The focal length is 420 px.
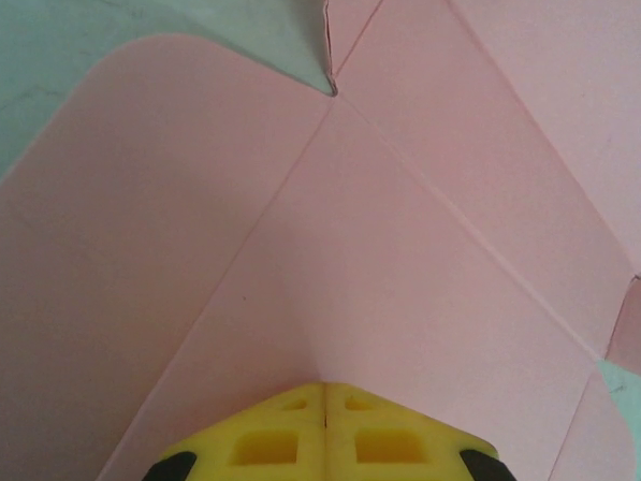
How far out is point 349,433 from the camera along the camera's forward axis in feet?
0.222

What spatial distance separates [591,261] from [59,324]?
16.9 cm

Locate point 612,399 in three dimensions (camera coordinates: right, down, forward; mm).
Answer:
(119, 65, 169)

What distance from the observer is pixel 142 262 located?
76 mm

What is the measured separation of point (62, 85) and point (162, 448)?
67mm

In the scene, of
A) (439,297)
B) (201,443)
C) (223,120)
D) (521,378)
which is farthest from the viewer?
(521,378)

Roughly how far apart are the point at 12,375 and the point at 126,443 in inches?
0.90

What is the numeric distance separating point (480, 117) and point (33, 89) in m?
0.109

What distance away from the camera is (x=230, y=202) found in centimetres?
8.8

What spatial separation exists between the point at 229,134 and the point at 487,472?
7.4 centimetres

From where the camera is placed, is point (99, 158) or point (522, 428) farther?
point (522, 428)

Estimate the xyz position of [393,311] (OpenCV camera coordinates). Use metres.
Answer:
(0.019, 0.019, 0.111)

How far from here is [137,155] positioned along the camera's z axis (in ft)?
0.247

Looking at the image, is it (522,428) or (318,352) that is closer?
(318,352)

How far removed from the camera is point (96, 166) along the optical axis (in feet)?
0.234

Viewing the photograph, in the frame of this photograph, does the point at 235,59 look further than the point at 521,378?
No

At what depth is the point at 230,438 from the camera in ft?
0.219

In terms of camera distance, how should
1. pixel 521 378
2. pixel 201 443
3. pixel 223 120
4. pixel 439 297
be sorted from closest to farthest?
pixel 201 443
pixel 223 120
pixel 439 297
pixel 521 378

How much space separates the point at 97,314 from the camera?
7.2 cm

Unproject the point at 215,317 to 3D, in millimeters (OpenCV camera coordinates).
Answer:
(-21, 16, 86)

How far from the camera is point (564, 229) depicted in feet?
0.484

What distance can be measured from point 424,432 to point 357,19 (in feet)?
0.286

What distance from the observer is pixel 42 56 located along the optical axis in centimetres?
6.7
